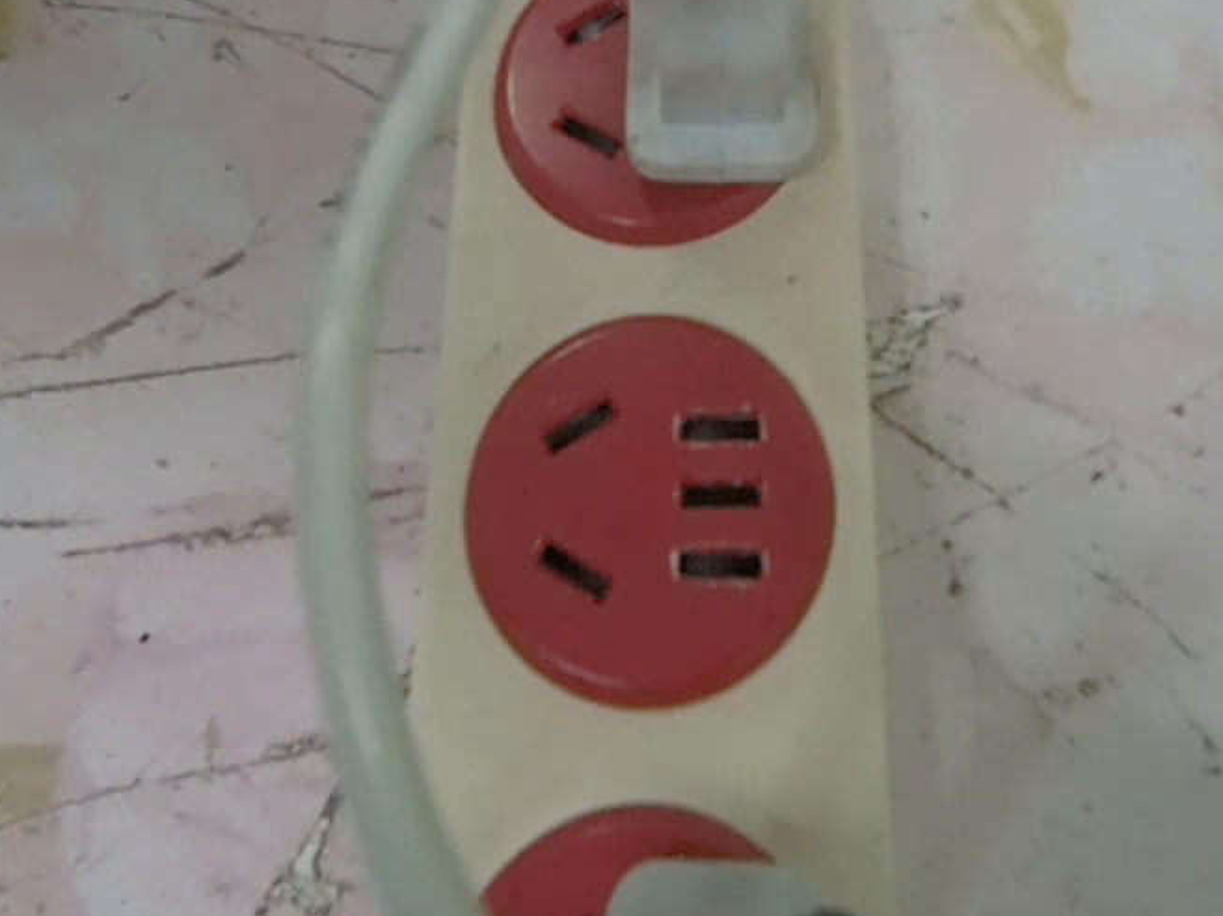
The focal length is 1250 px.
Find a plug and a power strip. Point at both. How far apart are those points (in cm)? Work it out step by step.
Plug: pixel (721, 103), depth ≈ 12.6 cm
Power strip: pixel (583, 786), depth ≈ 11.7 cm
Offset in the image plane ≈ 6.2 cm
Depth offset = 12.6 - 11.7 = 0.9 cm
Total distance = √(offset in the image plane² + depth offset²) = √(6.2² + 0.9²) = 6.3 cm
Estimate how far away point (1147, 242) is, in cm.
16.5
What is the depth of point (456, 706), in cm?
12.0
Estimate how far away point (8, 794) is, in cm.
14.7
